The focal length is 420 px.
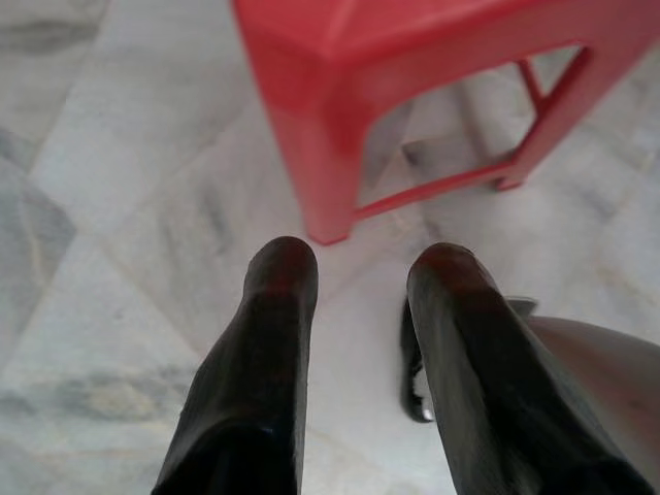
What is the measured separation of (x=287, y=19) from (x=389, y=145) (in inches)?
18.16

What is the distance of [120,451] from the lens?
0.642 meters

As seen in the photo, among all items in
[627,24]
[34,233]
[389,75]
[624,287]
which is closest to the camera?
[389,75]

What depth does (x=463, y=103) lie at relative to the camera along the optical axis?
0.633m

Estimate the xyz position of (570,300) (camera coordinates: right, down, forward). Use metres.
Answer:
(0.345, 0.076, 0.608)

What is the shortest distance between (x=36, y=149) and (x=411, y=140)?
0.619m

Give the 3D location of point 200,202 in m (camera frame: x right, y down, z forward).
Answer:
(-0.212, -0.072, 0.652)

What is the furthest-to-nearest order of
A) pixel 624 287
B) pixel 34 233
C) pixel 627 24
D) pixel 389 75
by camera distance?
pixel 34 233
pixel 624 287
pixel 627 24
pixel 389 75

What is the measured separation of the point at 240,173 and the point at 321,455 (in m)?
0.443

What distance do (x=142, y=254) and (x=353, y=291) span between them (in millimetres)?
338

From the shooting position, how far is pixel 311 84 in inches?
7.77

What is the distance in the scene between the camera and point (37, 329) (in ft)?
2.178

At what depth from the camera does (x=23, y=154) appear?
2.259ft

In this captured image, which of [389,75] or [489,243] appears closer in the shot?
[389,75]

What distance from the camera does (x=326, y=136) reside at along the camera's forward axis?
25.3 cm

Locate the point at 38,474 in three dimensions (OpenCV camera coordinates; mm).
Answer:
(-469, 357, 652)

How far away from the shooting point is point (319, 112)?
0.718 ft

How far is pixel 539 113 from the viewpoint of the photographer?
1.256 ft

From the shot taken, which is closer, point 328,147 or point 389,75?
point 389,75

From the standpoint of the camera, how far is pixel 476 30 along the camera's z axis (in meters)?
0.192

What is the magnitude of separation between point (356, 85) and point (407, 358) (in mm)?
484

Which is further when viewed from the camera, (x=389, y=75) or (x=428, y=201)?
(x=428, y=201)

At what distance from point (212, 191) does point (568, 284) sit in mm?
555
